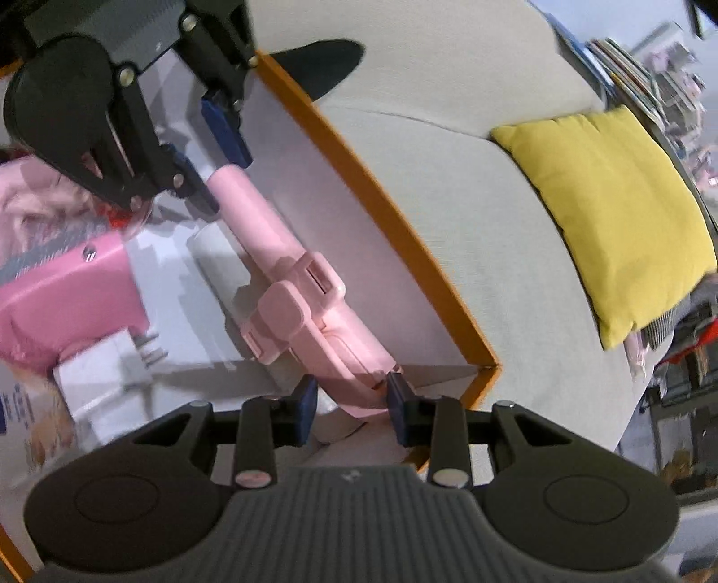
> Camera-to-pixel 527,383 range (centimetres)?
34.0 cm
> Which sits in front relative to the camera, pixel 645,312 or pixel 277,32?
pixel 277,32
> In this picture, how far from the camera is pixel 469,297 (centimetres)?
34.5 cm
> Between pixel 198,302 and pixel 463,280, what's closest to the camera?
pixel 198,302
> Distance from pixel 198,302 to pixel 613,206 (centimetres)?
60.6 cm
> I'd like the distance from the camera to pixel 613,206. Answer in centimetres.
42.4 cm
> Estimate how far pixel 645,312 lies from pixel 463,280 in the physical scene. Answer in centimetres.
36.6 cm
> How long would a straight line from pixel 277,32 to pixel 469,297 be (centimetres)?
36.7 cm
